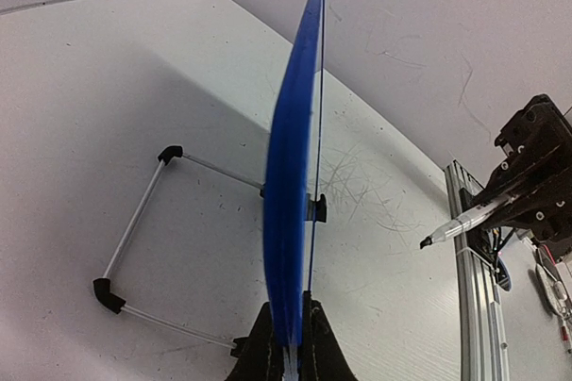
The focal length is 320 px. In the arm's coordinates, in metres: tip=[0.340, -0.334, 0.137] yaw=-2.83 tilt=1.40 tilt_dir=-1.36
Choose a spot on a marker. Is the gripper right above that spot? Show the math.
Marker: pixel (479, 213)
Going straight down, the gripper lands at: (183, 374)
Gap right in the picture ≈ 0.095 m
Gap up in the picture ≈ 0.057 m
Picture right, in the arm's axes = (cos(yaw), sin(yaw)) = (cos(-2.83), sin(-2.83)) = (-0.952, -0.307)
Picture up, in the arm's axes = (-sin(yaw), cos(yaw)) = (0.307, -0.952)
Move = gap right * picture right + gap up * picture up = 0.095 * (-0.952, -0.307) + 0.057 * (0.307, -0.952) = (-0.073, -0.083) m
Goal = tip + move = (0.340, -0.334) + (-0.073, -0.083) = (0.267, -0.417) m
Distance to move = sqrt((-0.073)^2 + (-0.083)^2) = 0.111 m
Lined up (within 0.02 m)? 0.111 >= 0.02, so no
